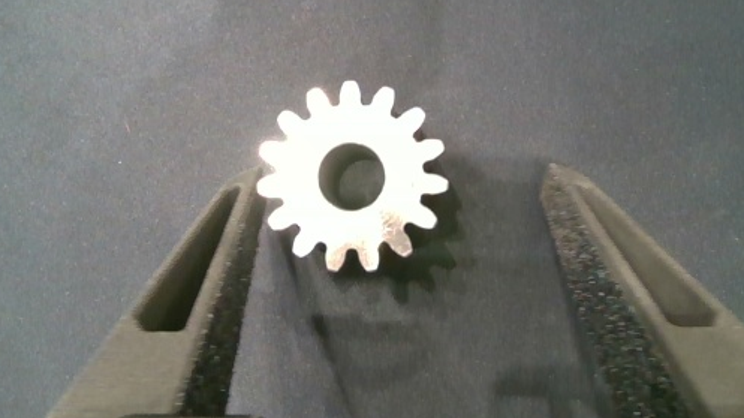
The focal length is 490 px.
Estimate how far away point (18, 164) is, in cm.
14.0
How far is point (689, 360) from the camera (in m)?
0.07
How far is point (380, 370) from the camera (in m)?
0.13
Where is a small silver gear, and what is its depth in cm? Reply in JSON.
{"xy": [346, 123], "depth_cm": 10.3}
